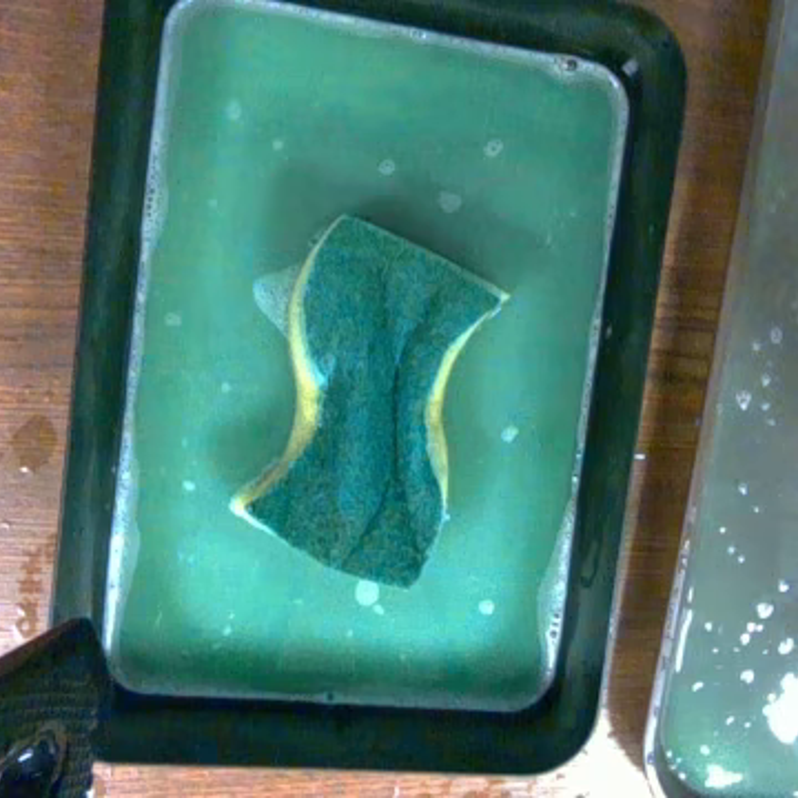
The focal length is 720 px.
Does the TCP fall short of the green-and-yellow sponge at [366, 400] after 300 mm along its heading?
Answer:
No.
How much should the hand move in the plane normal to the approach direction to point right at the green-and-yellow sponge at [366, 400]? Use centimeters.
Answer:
3.6 cm to the left, then 4.0 cm down.
